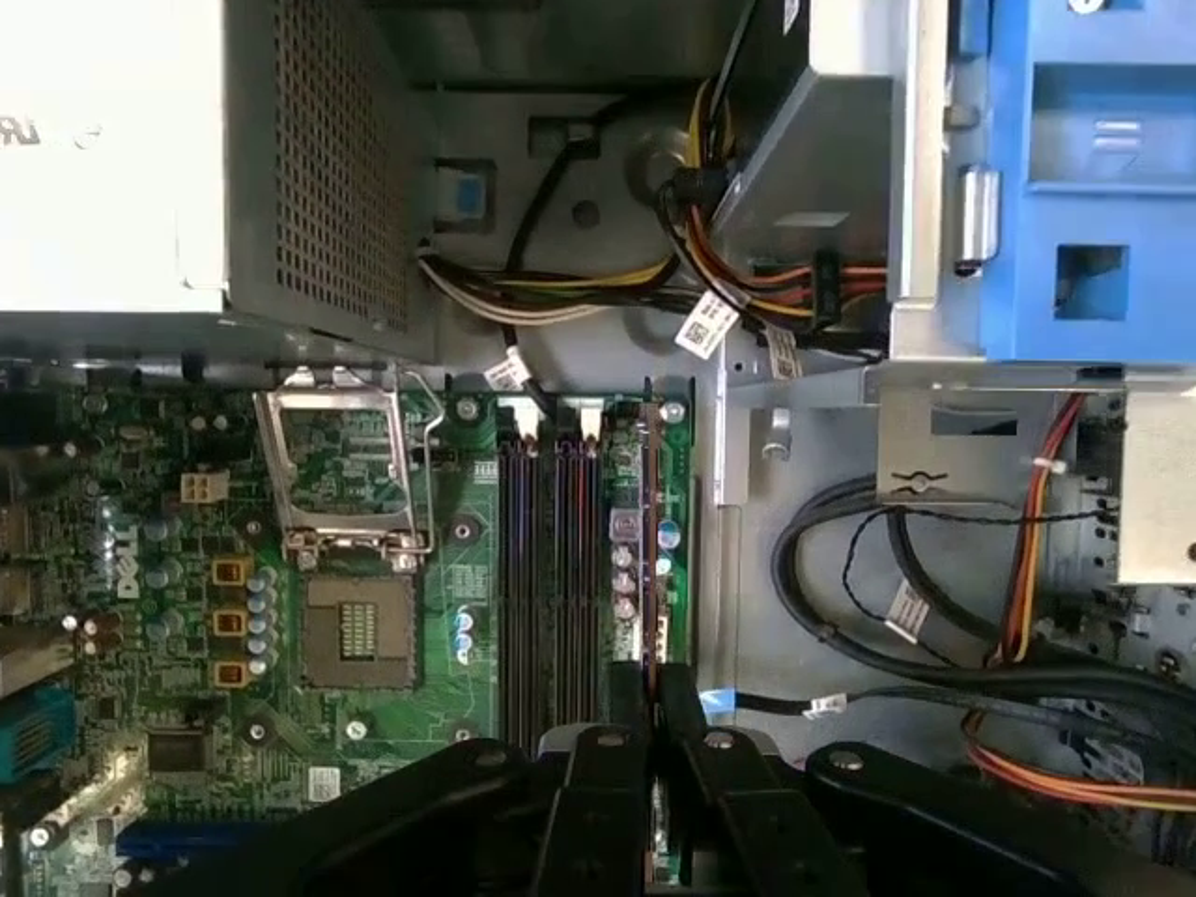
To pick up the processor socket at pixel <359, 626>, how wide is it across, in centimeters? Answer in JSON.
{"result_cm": 3.9}
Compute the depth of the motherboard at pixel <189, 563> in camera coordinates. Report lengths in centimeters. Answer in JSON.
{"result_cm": 26.2}
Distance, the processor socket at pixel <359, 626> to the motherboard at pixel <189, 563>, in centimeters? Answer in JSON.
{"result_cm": 6.5}
